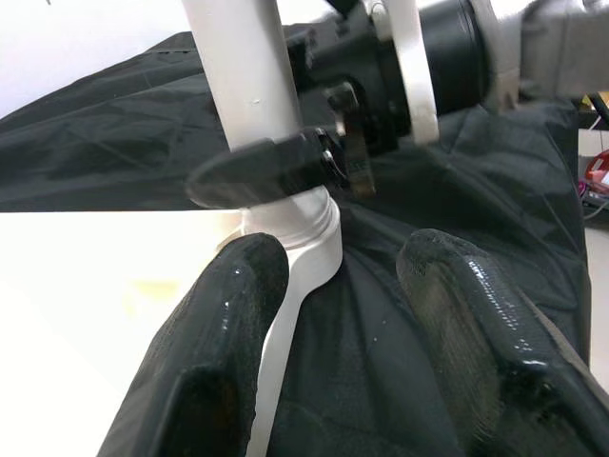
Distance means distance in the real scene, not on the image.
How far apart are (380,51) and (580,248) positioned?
0.577ft

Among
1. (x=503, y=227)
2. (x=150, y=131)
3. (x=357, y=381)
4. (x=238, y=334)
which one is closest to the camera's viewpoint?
(x=238, y=334)

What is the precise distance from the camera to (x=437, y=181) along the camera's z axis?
24.8 centimetres

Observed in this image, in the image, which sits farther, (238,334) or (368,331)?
(368,331)

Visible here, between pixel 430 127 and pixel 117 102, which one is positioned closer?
pixel 430 127

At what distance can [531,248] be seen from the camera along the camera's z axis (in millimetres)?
219

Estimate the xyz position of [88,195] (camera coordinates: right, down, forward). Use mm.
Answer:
(-174, -25, 300)

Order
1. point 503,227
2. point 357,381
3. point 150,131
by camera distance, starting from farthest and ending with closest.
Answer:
point 150,131 > point 503,227 > point 357,381

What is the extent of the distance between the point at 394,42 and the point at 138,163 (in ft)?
0.816

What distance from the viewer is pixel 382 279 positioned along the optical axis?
206 millimetres

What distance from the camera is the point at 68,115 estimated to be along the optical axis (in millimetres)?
362

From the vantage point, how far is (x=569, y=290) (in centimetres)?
20.0

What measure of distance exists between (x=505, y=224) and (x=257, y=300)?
204 millimetres

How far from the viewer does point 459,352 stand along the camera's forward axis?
6.7cm

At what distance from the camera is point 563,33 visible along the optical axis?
12.4 cm

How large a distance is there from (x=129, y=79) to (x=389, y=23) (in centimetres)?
41.1

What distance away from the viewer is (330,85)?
0.469 feet

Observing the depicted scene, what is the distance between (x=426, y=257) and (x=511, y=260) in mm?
160

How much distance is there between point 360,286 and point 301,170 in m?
0.092

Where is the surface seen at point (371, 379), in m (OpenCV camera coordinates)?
(0.028, 0.069, 0.173)

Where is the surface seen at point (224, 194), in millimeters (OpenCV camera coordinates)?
(-32, -12, 145)

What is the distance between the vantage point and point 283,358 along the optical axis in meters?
0.173

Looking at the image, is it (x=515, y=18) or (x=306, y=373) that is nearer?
(x=515, y=18)
